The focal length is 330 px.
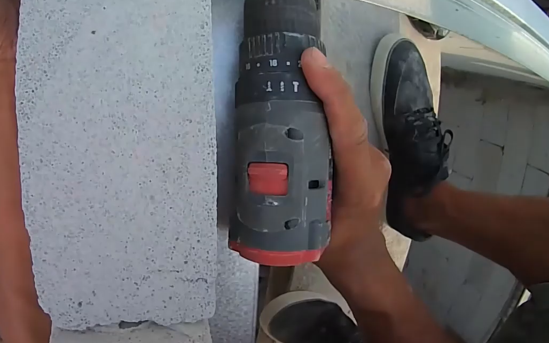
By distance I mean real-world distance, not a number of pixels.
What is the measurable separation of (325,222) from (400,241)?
457 mm

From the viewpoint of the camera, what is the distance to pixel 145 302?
0.388ft

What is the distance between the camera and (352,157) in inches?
6.26

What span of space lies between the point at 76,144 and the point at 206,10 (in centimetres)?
7.1

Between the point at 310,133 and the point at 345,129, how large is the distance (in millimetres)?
17

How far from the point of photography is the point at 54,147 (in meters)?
0.095

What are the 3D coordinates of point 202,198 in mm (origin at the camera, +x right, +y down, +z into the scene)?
(-27, 10, 122)

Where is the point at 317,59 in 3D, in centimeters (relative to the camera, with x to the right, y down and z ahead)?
(2.1, -5.0, 14.3)

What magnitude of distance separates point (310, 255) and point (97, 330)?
0.342 ft

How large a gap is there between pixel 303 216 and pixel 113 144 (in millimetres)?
89

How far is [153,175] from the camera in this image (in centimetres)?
11.3

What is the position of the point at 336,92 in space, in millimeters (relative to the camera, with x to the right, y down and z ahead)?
(29, -35, 146)

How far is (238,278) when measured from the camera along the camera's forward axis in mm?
201

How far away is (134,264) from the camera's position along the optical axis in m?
0.114

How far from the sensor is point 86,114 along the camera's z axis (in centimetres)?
9.9

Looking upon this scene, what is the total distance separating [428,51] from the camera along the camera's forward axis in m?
0.477

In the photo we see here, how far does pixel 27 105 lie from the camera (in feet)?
0.289

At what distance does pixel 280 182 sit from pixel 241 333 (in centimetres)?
12.1
